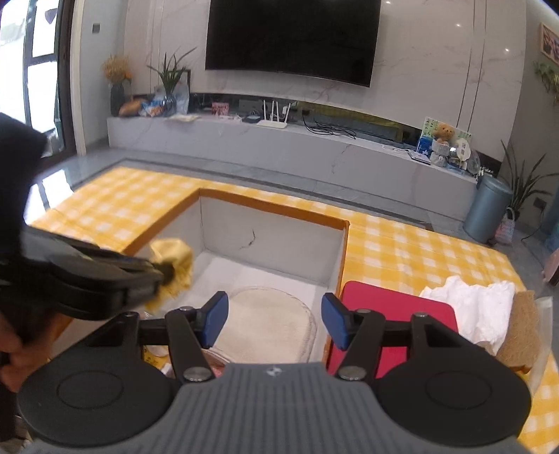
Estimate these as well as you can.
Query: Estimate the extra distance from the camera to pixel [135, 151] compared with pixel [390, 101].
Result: 0.47 meters
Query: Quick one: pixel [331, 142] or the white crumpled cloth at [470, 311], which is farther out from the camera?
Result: pixel [331, 142]
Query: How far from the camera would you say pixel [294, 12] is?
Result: 1.30 meters
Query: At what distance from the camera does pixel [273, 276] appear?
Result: 0.38 meters
